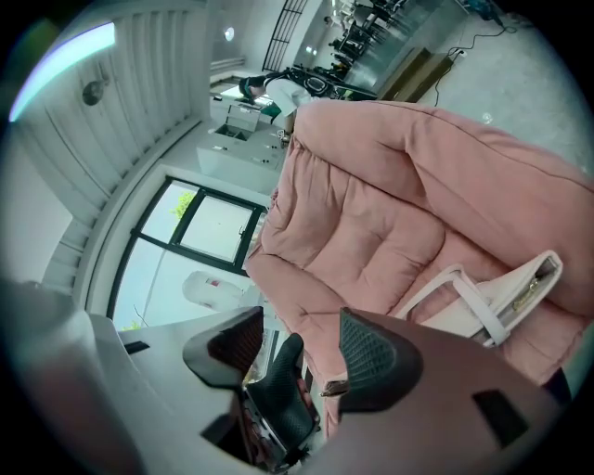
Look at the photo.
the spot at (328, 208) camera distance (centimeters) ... 39.5
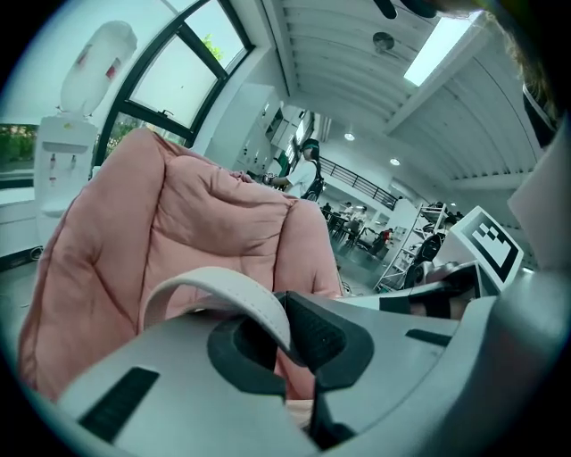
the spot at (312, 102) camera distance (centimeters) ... 203.4
